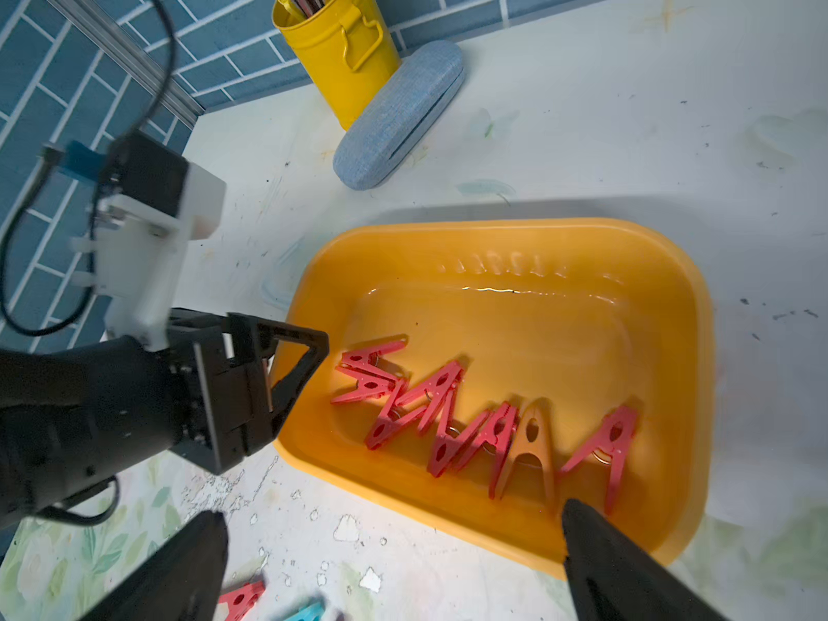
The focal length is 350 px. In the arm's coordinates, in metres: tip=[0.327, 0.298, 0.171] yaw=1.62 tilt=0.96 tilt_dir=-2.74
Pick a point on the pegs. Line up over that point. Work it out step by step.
Pegs: pixel (442, 425)
Spot straight below the gripper: (491, 502)
Error right in the image ≈ -0.029 m
Error up in the image ≈ 0.045 m
Image right, in the arm's axes = (cos(yaw), sin(yaw)) = (cos(1.62), sin(1.62)) = (-0.049, 0.999)
Image up, in the arm's axes = (-sin(yaw), cos(yaw)) = (-0.999, -0.049)
Move = error right × image right + error up × image up = -0.029 × (-0.049, 0.999) + 0.045 × (-0.999, -0.049) = (-0.044, -0.031) m
New position = tip + move = (0.327, 0.298) + (-0.044, -0.031) = (0.283, 0.267) m
Length of the move = √((-0.044)² + (-0.031)²) = 0.054 m
Lined up before moving (within 0.02 m)? 0.054 ≥ 0.02, so no
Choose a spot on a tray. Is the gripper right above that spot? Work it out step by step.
Tray: pixel (473, 231)
Spot straight below the gripper: (491, 502)
Error right in the image ≈ 0.016 m (measured in the arm's xy plane; from this camera angle, the point appears left of the landing spot)
Error up in the image ≈ 0.152 m
Image right, in the arm's axes = (cos(yaw), sin(yaw)) = (cos(1.62), sin(1.62)) = (-0.049, 0.999)
Image up, in the arm's axes = (-sin(yaw), cos(yaw)) = (-0.999, -0.049)
Move = error right × image right + error up × image up = 0.016 × (-0.049, 0.999) + 0.152 × (-0.999, -0.049) = (-0.153, 0.009) m
New position = tip + move = (0.327, 0.298) + (-0.153, 0.009) = (0.174, 0.307) m
Length of the move = √((-0.153)² + 0.009²) = 0.153 m
Lined up (within 0.02 m)? 0.153 ≥ 0.02, so no
